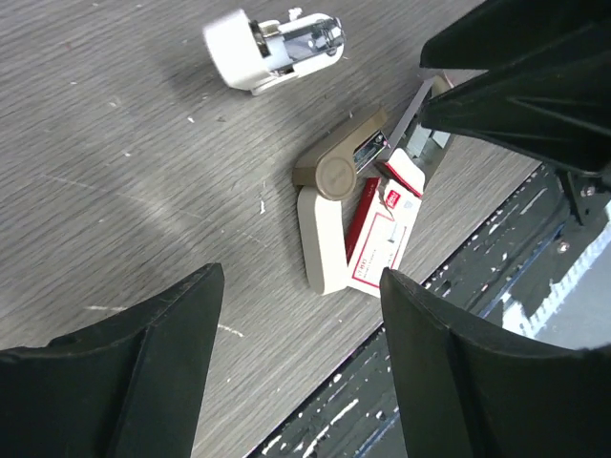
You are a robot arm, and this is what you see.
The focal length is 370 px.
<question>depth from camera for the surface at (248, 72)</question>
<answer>12.9 centimetres or so.</answer>
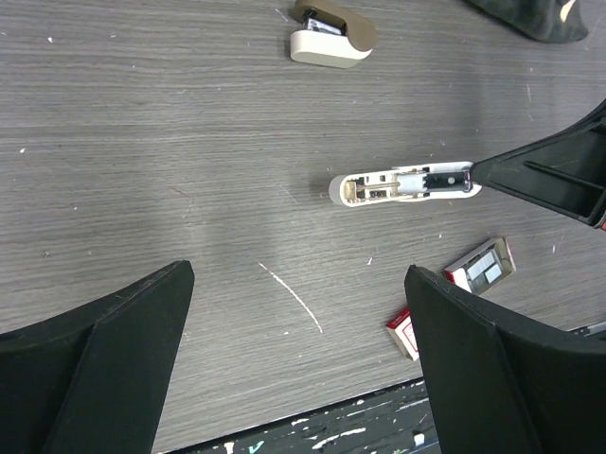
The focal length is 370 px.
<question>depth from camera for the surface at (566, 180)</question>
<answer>24.7 centimetres or so.</answer>
